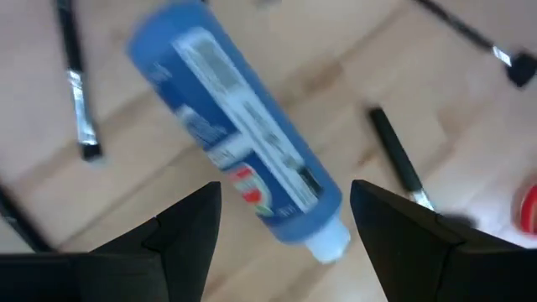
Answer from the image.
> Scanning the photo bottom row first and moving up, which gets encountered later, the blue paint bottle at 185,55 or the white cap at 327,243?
The blue paint bottle.
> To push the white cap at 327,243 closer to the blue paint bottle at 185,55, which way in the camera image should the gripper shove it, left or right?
Left.
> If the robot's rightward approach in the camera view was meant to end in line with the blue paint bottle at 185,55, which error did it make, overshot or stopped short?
Overshot.
